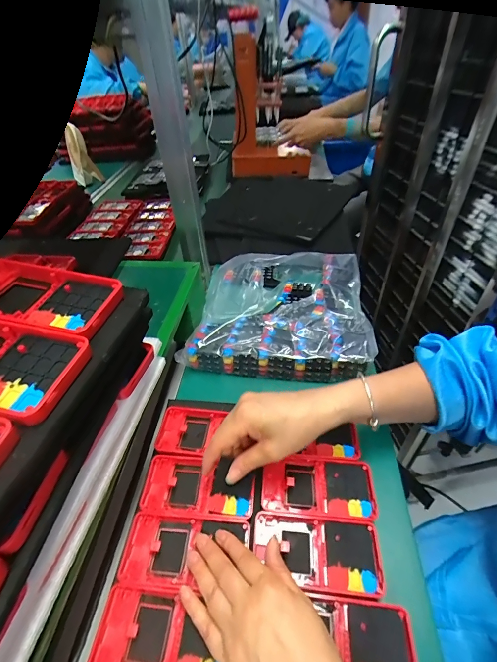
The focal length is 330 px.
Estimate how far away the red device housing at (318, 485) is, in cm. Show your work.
Edges: (262, 481), (374, 492)
Real size ≈ 12.5 cm
Apparent size = √((374 - 262)² + (492 - 481)²) = 113 px
Distance = focal length · real size / apparent size = 330 · 12.5 / 113 = 36.5 cm
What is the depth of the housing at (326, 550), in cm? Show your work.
Edges: (252, 547), (381, 562)
Real size ≈ 12.9 cm
Apparent size = √((381 - 252)² + (562 - 547)²) = 130 px
Distance = focal length · real size / apparent size = 330 · 12.9 / 130 = 32.7 cm
